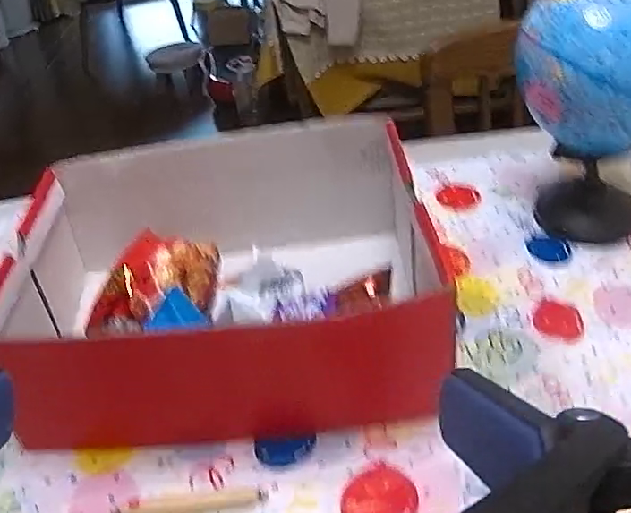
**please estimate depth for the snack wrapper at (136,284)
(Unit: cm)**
~45.8 cm

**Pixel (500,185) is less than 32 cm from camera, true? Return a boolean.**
false

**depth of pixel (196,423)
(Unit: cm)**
~38.9 cm

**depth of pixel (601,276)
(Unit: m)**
~0.492 m

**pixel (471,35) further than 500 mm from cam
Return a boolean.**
true

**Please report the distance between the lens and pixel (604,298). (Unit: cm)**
~47.1 cm

